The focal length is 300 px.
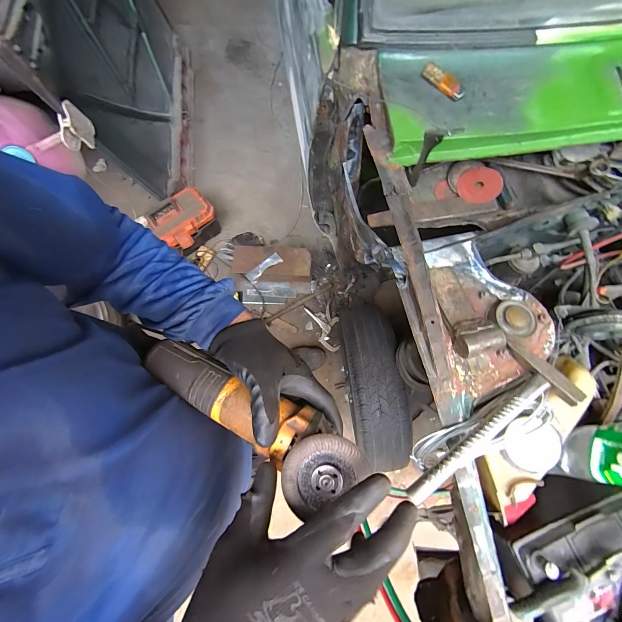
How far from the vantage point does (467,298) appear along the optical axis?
1.651 feet

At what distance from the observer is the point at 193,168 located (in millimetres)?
1717

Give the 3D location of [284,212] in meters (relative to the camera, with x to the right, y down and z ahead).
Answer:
(-0.146, -0.541, 1.668)

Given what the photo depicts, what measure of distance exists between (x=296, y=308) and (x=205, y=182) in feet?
3.03

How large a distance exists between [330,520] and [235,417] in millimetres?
148

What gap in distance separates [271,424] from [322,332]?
45.46 inches

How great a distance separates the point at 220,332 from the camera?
34.4 cm

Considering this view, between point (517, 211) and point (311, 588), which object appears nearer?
point (311, 588)

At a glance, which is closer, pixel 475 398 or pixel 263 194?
pixel 475 398

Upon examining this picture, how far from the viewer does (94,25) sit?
118.1 centimetres

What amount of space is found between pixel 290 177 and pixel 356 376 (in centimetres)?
138.6

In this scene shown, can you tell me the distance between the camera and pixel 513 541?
0.46m

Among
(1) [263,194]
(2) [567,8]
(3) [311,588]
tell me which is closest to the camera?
(3) [311,588]

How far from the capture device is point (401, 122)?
0.51 meters

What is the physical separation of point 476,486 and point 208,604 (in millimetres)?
376

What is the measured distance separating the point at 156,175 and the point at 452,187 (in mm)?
1358

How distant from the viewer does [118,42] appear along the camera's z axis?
1.31 m

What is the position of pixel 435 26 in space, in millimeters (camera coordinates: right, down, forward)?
(204, -468, 500)

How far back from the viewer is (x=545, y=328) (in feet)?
1.61

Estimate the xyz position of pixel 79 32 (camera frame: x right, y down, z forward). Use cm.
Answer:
(-85.8, -103.2, 112.8)

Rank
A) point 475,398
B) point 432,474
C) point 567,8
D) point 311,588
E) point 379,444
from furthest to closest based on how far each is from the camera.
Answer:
1. point 379,444
2. point 567,8
3. point 475,398
4. point 432,474
5. point 311,588

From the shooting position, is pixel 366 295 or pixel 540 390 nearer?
pixel 540 390

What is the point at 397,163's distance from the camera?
0.54 m
